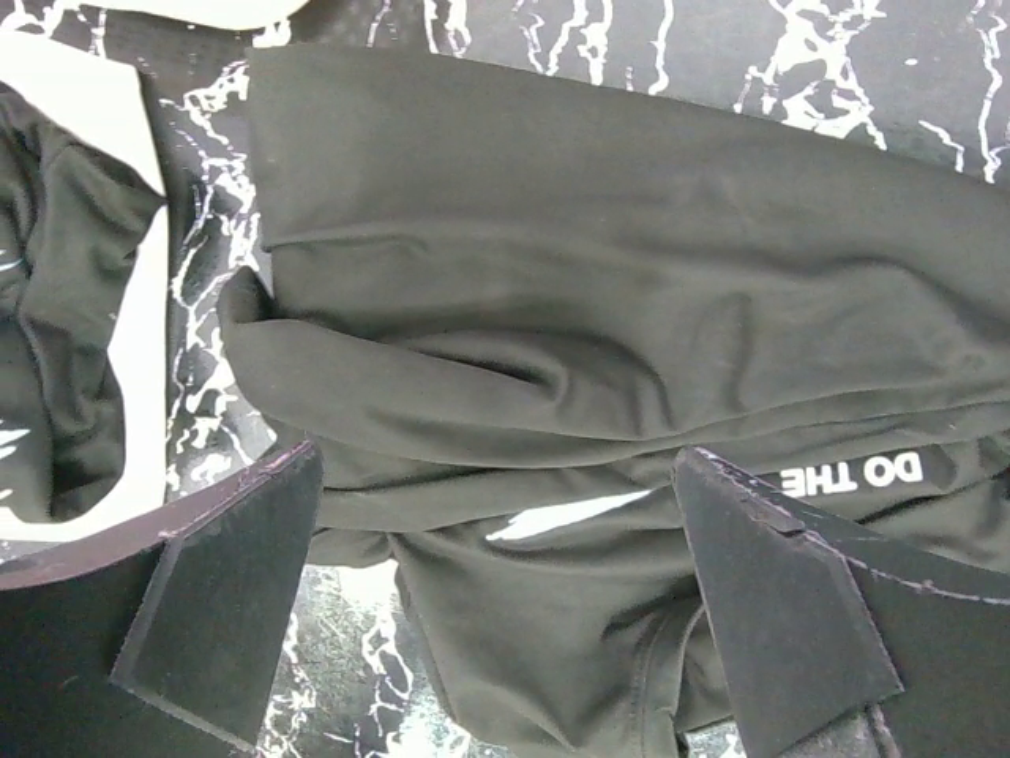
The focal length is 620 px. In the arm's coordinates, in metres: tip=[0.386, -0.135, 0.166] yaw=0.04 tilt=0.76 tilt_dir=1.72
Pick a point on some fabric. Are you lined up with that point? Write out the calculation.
Fabric: pixel (548, 283)
Spot straight below the gripper: (525, 407)
Error right in the image ≈ 0.006 m
Error up in the image ≈ 0.051 m
Image right, in the arm's axes = (cos(yaw), sin(yaw)) = (cos(0.04), sin(0.04)) = (0.999, 0.040)
Image up, in the arm's axes = (-sin(yaw), cos(yaw)) = (-0.040, 0.999)
Move = error right × image right + error up × image up = 0.006 × (0.999, 0.040) + 0.051 × (-0.040, 0.999) = (0.004, 0.051) m
New position = tip + move = (0.386, -0.135) + (0.004, 0.051) = (0.390, -0.084) m
Length of the move = √(0.004² + 0.051²) = 0.051 m
Lined up (within 0.02 m)? 0.051 ≥ 0.02, so no
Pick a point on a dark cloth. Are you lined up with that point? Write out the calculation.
Dark cloth: pixel (79, 209)
Spot straight below the gripper: (525, 407)
Error right in the image ≈ -0.194 m
Error up in the image ≈ 0.079 m
Image right, in the arm's axes = (cos(yaw), sin(yaw)) = (cos(0.04), sin(0.04)) = (0.999, 0.040)
Image up, in the arm's axes = (-sin(yaw), cos(yaw)) = (-0.040, 0.999)
Move = error right × image right + error up × image up = -0.194 × (0.999, 0.040) + 0.079 × (-0.040, 0.999) = (-0.197, 0.071) m
New position = tip + move = (0.386, -0.135) + (-0.197, 0.071) = (0.189, -0.064) m
Length of the move = √((-0.197)² + 0.071²) = 0.209 m
Lined up (within 0.02 m)? 0.209 ≥ 0.02, so no
